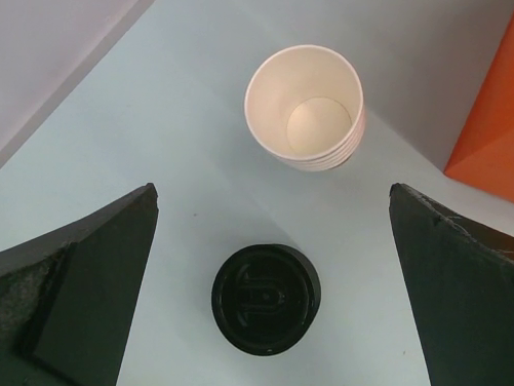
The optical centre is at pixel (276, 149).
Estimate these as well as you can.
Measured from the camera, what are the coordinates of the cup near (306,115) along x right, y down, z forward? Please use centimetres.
2.8, -3.2, 38.1
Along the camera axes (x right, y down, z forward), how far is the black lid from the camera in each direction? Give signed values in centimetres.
-0.8, 12.1, 35.0
